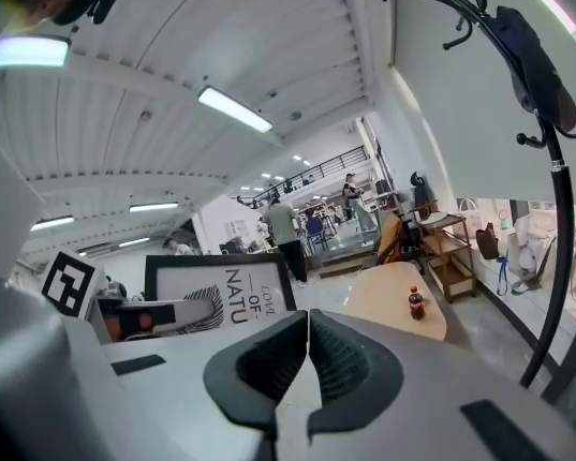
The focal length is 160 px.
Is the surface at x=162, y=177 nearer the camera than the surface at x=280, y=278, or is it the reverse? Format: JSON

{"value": "surface at x=280, y=278"}

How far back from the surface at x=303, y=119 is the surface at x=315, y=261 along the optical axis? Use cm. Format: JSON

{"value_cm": 78}

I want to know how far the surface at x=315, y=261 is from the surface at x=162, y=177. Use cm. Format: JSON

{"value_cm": 365}

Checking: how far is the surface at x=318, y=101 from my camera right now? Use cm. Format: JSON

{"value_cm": 233}

